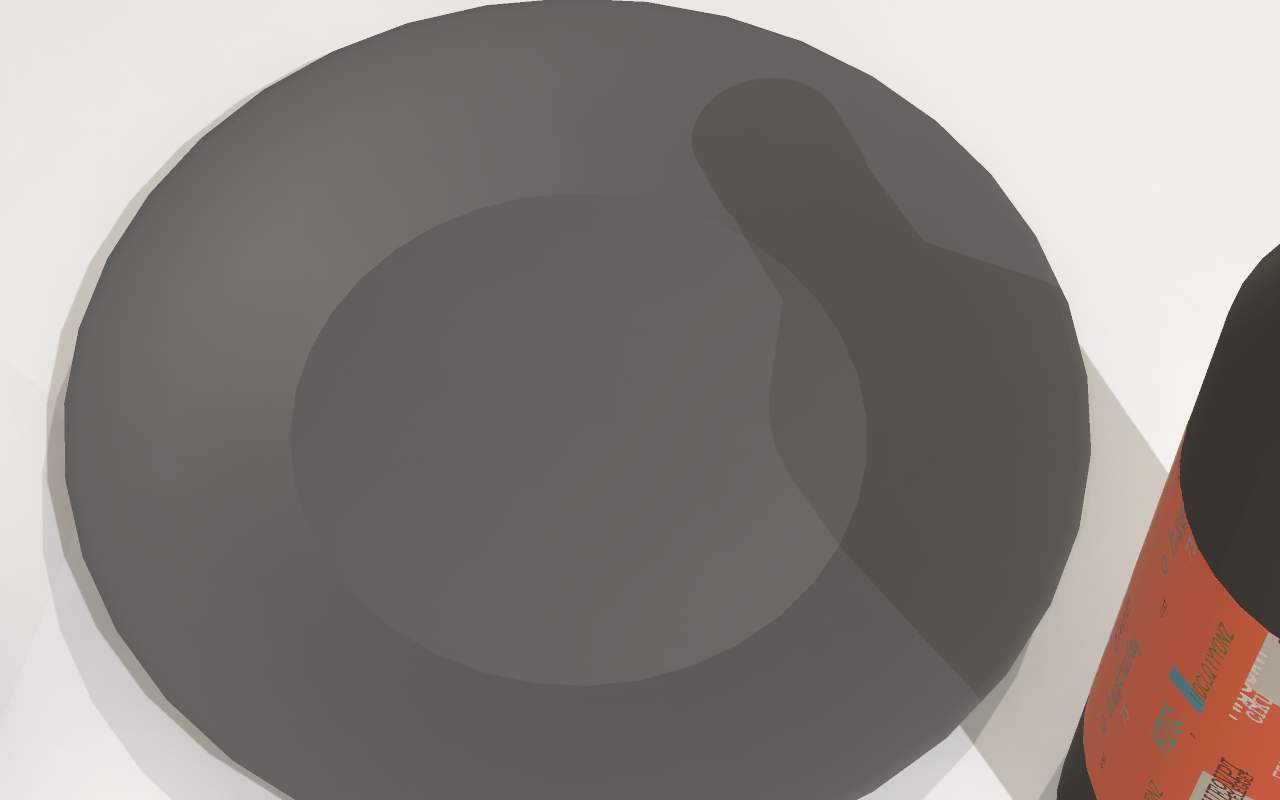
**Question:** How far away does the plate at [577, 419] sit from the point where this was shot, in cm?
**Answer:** Its depth is about 64.8 cm.

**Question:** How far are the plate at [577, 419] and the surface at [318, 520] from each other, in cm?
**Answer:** About 6.8 cm apart.

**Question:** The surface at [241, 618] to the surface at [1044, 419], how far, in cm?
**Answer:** Estimated: 19.7 cm.

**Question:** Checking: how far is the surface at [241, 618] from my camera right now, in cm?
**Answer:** Somewhere near 60.8 cm.

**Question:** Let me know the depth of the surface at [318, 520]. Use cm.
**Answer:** Its depth is about 63.2 cm.

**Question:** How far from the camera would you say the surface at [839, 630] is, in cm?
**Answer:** Maybe 61.3 cm.

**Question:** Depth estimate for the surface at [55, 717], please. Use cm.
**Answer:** 60.8 cm from the camera.

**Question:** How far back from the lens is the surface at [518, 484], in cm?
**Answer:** I'd say 63.8 cm.

